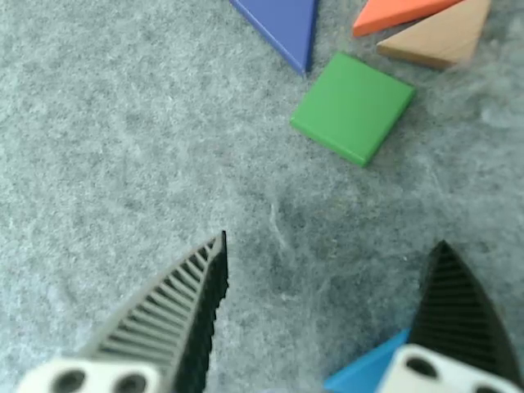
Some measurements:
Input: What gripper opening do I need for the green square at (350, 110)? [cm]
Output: ~3.5 cm
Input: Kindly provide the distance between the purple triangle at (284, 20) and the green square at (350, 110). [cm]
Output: ~5.0 cm
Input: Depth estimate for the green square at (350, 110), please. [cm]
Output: ~14.3 cm
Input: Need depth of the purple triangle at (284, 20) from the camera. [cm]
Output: ~15.7 cm
